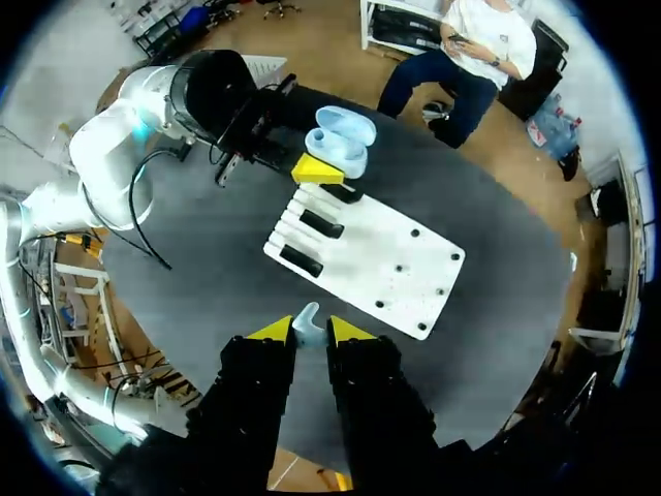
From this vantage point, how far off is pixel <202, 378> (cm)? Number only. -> 32.9
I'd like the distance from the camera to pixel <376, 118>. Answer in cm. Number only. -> 37.1
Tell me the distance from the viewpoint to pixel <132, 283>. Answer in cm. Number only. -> 38.3
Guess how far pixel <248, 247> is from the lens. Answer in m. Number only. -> 0.357
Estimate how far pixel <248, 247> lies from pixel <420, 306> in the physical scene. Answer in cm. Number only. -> 29.5
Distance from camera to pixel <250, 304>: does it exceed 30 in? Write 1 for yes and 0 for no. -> 0
